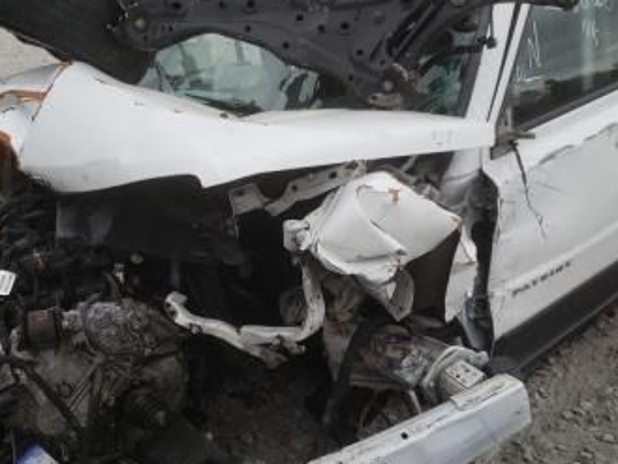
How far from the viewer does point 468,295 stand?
3.13 meters

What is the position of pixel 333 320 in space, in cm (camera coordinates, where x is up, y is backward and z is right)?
(-27, -296, 8)

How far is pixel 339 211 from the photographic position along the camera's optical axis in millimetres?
2698

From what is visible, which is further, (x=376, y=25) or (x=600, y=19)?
(x=600, y=19)

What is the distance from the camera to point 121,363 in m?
2.80

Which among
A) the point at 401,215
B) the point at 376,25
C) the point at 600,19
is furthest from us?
the point at 600,19

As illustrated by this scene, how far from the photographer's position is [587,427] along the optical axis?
381 cm

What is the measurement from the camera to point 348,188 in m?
2.75

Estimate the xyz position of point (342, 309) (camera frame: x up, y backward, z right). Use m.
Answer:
(-0.23, -2.91, 0.10)

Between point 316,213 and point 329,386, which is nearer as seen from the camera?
point 316,213

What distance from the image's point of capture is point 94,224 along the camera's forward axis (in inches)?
112

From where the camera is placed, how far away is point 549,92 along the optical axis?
3562 millimetres

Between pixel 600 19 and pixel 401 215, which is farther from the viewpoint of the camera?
pixel 600 19

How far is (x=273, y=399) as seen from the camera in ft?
12.0

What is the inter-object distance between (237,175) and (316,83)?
1.00 metres

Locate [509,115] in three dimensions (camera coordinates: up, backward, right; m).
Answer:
(0.41, -3.37, 0.70)

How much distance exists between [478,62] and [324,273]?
1.00 m

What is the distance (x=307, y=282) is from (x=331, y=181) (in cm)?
32

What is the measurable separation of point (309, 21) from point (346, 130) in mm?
672

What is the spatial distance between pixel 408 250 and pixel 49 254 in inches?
44.3

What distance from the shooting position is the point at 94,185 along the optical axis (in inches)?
108

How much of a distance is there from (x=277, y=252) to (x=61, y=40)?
3.44 feet

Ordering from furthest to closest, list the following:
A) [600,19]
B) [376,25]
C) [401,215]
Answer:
[600,19], [376,25], [401,215]
